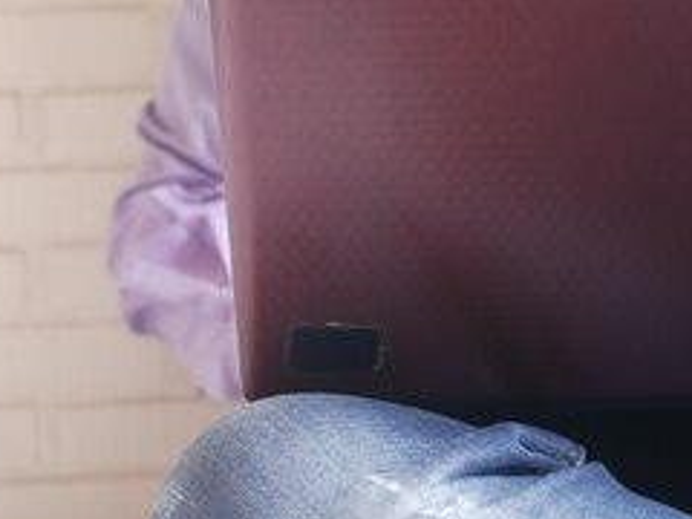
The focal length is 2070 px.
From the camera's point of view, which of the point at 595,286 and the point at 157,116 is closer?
the point at 595,286

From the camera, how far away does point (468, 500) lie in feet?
3.05

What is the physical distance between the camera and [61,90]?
159 cm

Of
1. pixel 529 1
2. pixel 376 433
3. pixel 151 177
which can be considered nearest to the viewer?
pixel 529 1

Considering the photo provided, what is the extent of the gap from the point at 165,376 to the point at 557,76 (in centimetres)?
89

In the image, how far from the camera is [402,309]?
0.91 m

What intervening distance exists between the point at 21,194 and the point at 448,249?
2.58ft

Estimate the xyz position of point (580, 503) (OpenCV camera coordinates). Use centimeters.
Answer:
(11, 11, 94)

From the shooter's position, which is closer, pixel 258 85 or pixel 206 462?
pixel 258 85

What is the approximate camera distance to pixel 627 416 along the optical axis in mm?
1075

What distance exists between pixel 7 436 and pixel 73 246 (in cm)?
16

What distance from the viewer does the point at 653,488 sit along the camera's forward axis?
1.10m

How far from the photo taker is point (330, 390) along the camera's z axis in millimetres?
968

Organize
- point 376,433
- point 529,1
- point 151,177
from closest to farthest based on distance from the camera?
point 529,1
point 376,433
point 151,177

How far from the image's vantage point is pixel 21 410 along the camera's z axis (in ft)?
5.37

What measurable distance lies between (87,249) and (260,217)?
0.78 meters

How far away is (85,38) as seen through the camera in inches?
62.4

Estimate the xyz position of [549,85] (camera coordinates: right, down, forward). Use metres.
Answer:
(0.08, -0.07, 0.81)

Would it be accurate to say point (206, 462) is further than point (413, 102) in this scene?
Yes

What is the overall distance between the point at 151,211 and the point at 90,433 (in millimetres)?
394

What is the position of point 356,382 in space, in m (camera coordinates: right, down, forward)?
(0.00, 0.06, 0.96)

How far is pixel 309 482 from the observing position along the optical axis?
93 centimetres

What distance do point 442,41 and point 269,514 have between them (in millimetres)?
253
